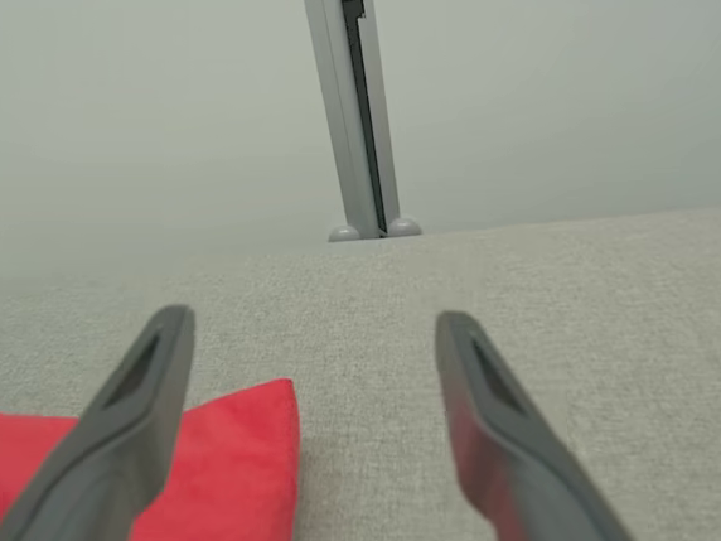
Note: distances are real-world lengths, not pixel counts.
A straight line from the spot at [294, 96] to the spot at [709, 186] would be 443mm long.
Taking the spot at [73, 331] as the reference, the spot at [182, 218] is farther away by 389mm.
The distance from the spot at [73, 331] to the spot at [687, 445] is 327mm.
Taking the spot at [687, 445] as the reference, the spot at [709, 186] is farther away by 435mm.
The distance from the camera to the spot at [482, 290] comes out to 341mm.
